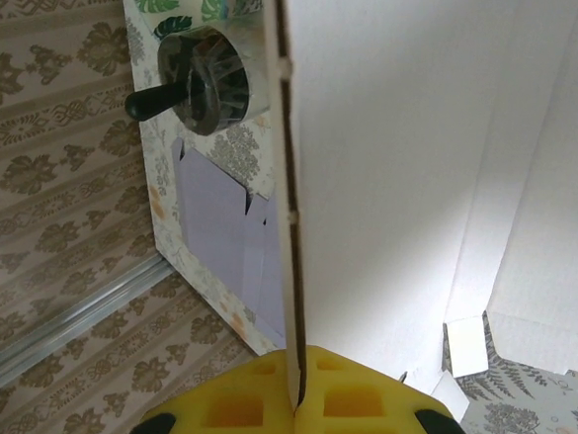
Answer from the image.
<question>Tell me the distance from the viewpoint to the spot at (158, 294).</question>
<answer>About 0.838 meters</answer>
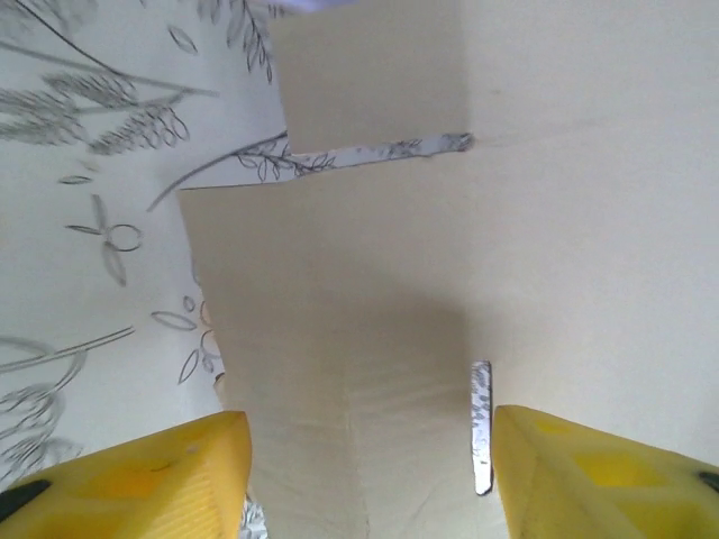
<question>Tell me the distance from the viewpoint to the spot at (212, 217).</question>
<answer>About 0.104 meters</answer>
